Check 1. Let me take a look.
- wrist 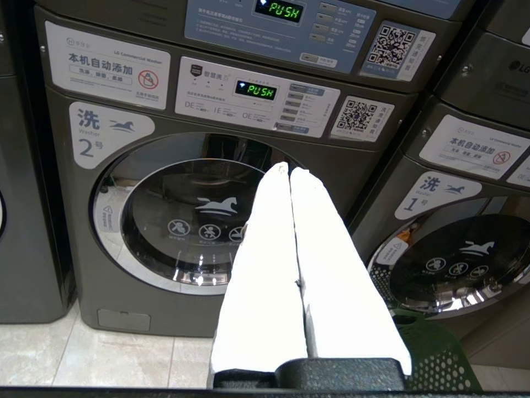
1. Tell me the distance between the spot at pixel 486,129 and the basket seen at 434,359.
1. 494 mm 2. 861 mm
2
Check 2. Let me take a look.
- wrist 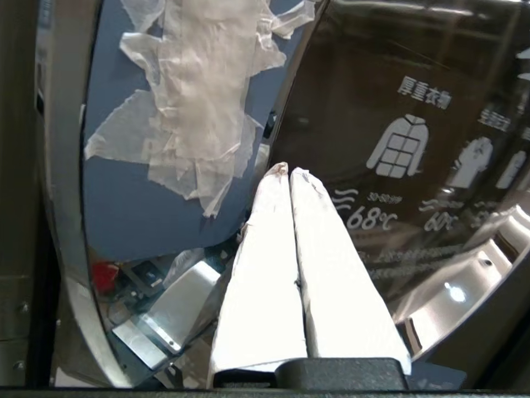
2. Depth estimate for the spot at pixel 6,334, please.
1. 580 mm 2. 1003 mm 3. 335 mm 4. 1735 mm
1
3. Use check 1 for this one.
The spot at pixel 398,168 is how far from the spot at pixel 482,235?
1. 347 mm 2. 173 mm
1
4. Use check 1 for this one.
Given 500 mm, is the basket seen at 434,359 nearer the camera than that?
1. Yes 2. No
2
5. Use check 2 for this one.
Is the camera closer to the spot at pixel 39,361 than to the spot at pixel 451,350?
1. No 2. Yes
1
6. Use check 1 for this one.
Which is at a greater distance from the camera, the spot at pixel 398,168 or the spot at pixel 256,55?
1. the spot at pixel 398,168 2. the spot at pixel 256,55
1
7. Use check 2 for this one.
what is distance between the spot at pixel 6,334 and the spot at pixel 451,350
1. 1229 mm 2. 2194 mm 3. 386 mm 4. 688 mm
4
